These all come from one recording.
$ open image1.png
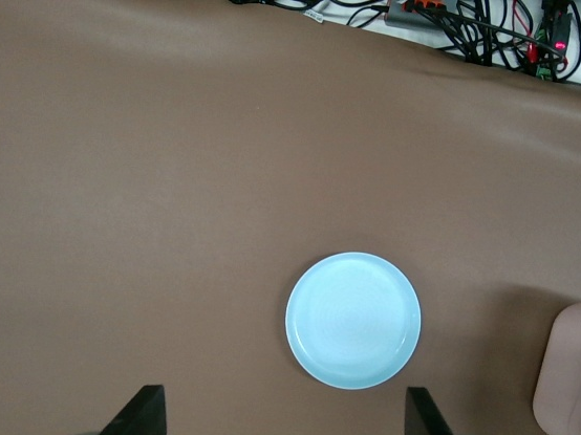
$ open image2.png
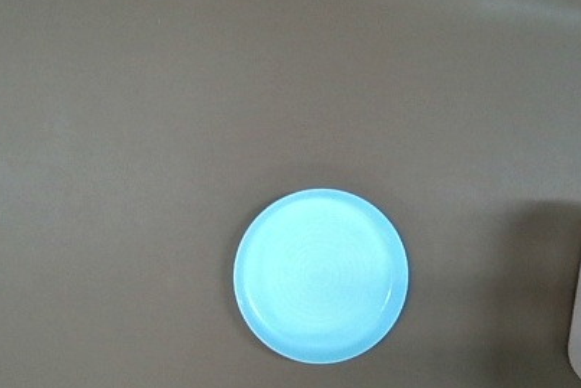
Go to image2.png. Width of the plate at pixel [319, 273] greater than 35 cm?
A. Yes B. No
B. No

